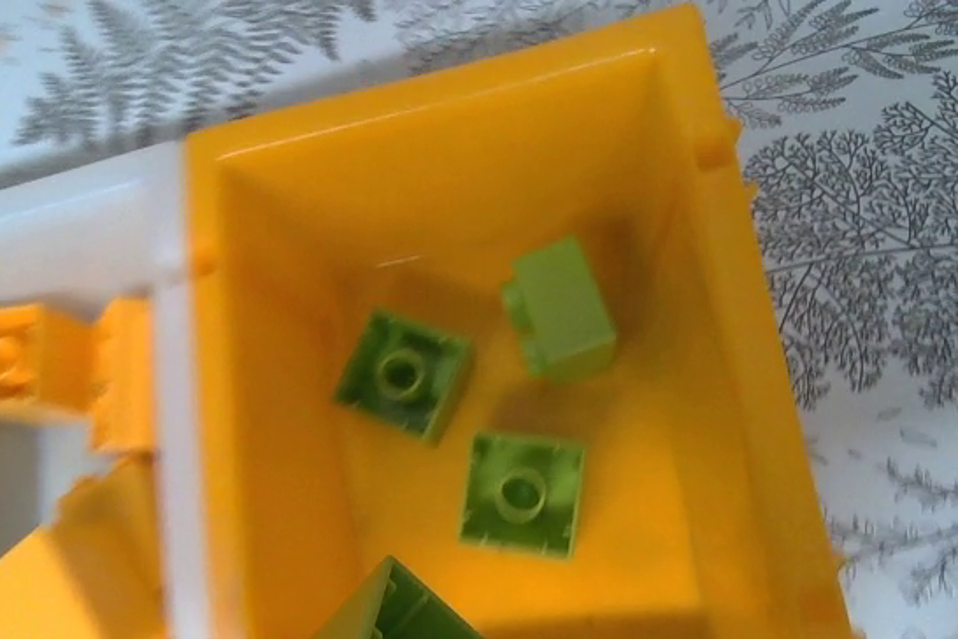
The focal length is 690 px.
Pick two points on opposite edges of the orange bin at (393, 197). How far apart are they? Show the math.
Actual size ≈ 11.9 cm
Edge pixels: (207, 495), (783, 365)
Size in the image = √((783 - 207)² + (495 - 365)²) = 590 px
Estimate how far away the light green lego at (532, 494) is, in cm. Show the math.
Actual size ≈ 3.0 cm
Edge pixels: (467, 486), (577, 500)
Size in the image = √((577 - 467)² + (500 - 486)²) = 111 px
Depth = focal length · actual size / size in the image = 690 · 3.0 / 111 = 18.6 cm
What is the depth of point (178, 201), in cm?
16.4
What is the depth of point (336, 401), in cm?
20.4
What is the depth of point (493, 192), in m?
0.189
